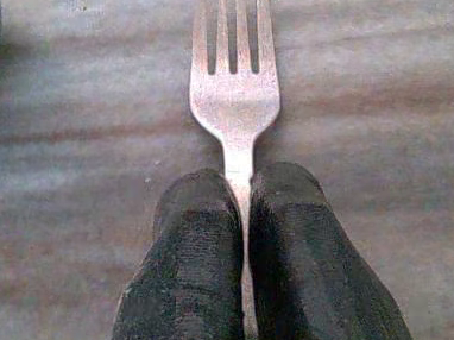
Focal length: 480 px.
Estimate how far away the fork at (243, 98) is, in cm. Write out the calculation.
Actual span: about 2.3 cm
Edges: (190, 98), (279, 98)
Span in the image = 279 - 190 = 89 px
Distance = focal length * actual span / span in the image = 480 * 2.3 / 89 = 12.4 cm
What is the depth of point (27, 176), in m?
0.128
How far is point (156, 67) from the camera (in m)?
0.135
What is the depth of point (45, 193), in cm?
12.4
